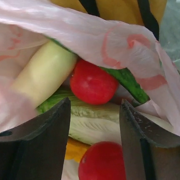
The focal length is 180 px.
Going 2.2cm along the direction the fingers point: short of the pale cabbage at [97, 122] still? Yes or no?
Yes
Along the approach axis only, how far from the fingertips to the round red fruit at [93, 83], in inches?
Roughly 3.4in ahead of the tips.
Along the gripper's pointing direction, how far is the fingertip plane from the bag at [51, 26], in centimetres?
Something like 3.5cm.
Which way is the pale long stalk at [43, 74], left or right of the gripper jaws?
Left.
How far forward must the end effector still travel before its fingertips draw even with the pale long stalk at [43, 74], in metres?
Something like 0.099m.
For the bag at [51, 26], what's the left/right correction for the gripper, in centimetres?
Roughly 3.2cm left for the bag at [51, 26].
